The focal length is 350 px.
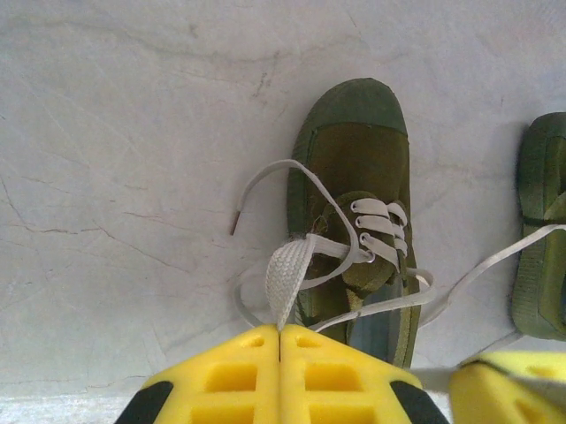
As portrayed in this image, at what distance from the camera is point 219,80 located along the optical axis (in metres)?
0.237

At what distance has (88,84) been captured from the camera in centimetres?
20.0

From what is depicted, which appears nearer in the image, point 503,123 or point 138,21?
point 138,21

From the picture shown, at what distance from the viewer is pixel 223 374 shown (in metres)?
0.073

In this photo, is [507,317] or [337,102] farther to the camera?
[507,317]

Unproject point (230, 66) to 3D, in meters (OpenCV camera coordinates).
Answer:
(-0.033, -0.102, 0.241)

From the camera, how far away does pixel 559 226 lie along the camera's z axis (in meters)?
0.361

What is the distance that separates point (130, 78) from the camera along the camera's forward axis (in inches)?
8.27

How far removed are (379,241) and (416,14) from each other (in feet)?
0.824

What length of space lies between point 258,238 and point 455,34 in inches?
12.16

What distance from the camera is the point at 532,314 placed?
1.224 ft

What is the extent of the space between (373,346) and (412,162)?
0.568 feet

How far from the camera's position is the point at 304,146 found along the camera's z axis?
240mm

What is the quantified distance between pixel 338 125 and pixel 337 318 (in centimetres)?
13.2

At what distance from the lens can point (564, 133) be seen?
1.272 feet

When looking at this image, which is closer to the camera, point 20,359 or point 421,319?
point 20,359

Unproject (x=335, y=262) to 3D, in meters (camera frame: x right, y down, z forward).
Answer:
(0.038, 0.033, 0.231)

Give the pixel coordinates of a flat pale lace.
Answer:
(286, 274)
